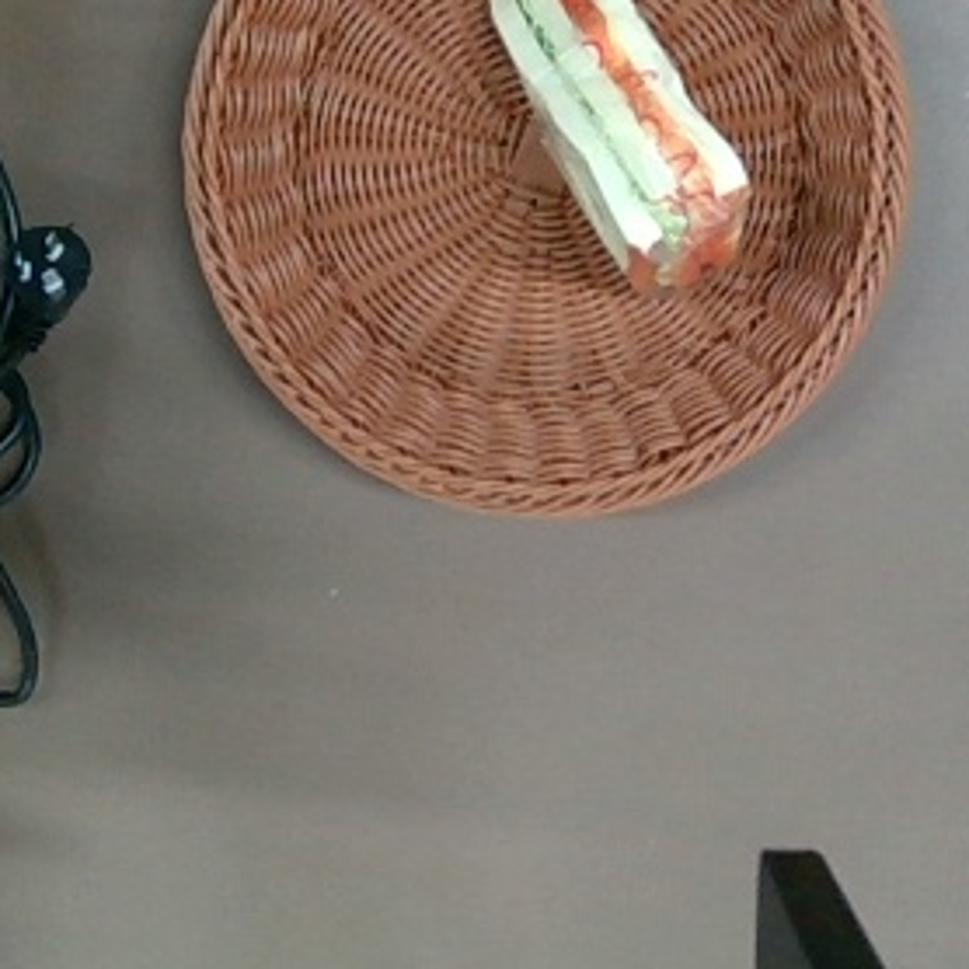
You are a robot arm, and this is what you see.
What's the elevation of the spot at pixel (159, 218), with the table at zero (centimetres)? around 0 centimetres
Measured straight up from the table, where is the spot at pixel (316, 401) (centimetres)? around 5 centimetres
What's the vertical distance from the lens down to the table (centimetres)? around 60 centimetres
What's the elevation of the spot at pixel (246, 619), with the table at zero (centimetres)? around 0 centimetres
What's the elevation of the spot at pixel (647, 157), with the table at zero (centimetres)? around 9 centimetres
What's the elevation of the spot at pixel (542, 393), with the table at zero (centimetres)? around 2 centimetres
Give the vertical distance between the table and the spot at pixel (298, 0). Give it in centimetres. around 4 centimetres
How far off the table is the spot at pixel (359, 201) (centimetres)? around 2 centimetres
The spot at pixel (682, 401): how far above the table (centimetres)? around 3 centimetres
